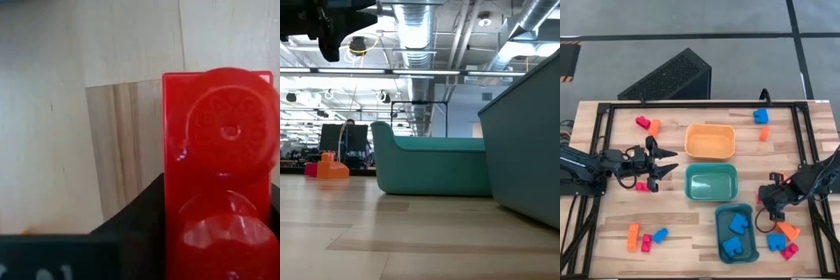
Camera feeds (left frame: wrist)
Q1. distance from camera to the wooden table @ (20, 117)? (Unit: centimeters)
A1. 12 centimeters.

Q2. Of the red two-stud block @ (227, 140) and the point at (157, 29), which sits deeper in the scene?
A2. The point at (157, 29).

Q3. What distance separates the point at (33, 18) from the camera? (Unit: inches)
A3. 4 inches.

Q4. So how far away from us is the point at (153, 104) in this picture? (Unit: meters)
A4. 0.11 meters.

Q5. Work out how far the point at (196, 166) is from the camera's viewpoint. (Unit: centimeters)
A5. 7 centimeters.

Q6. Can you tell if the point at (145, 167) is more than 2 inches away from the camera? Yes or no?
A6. Yes.

